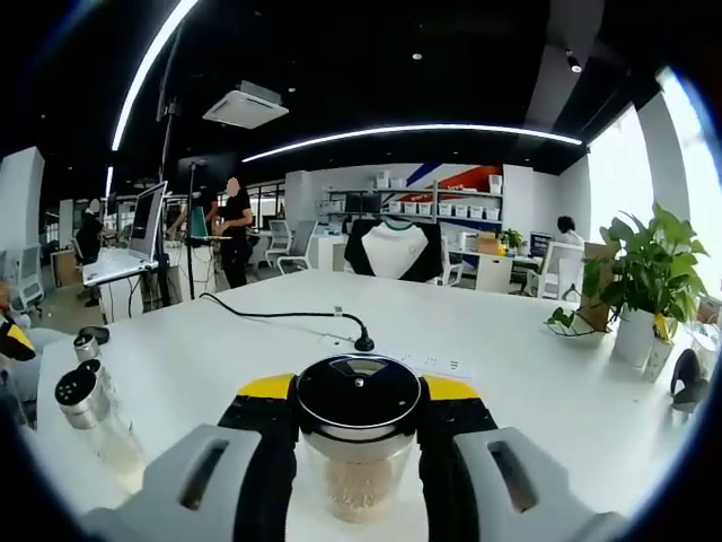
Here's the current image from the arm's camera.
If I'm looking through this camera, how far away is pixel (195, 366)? 0.299 m
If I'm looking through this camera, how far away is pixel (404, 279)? 1.042 m
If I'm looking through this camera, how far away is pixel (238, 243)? 2.061 m
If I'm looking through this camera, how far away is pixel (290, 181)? 5.376 m
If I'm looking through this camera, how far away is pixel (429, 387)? 0.089 m
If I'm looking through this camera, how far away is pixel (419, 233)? 1.072 m
